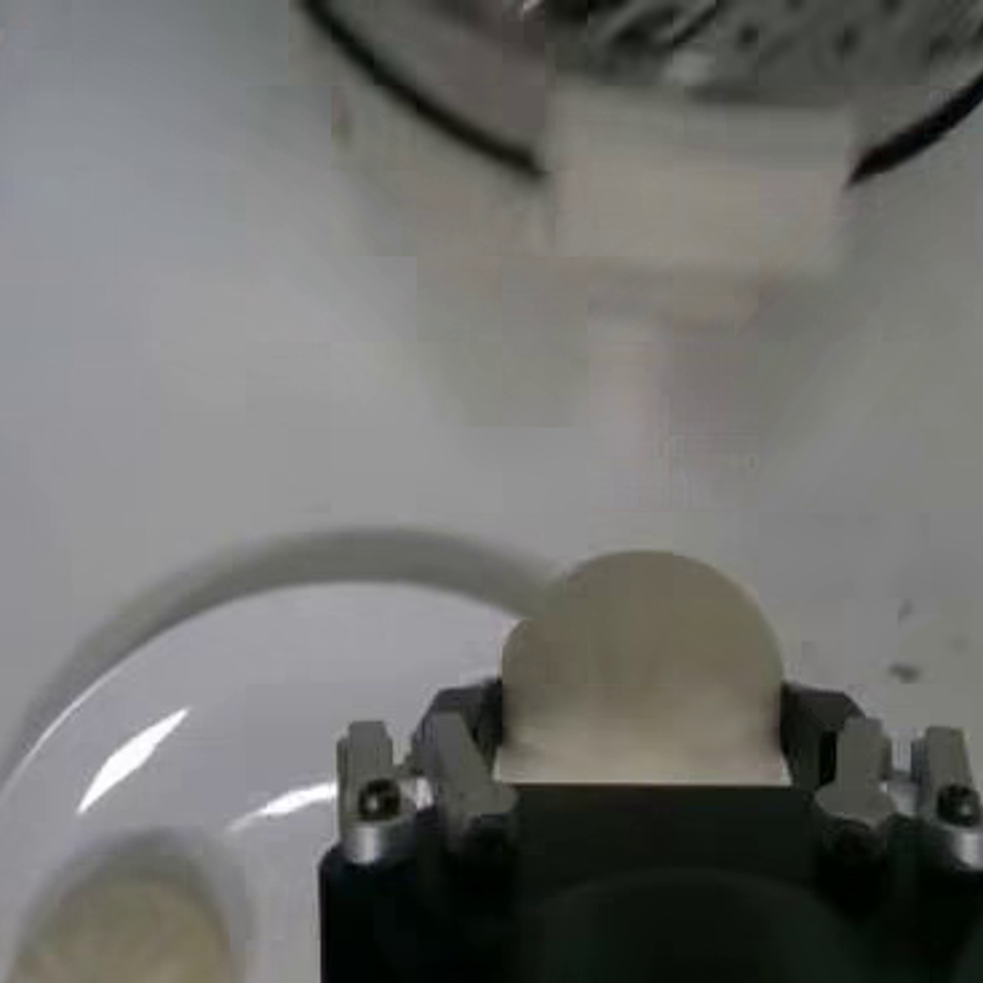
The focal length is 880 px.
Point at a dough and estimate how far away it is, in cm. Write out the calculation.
Position in the image: (645, 666)
Edge pixels: (503, 669), (781, 669)
Size in the image = 781 - 503 = 278 px
Physical size ≈ 7.2 cm
Depth = focal length × physical size / size in the image = 880 × 7.2 / 278 = 22.8 cm
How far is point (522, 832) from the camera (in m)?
0.152
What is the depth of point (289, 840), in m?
0.378
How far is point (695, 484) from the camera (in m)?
0.424
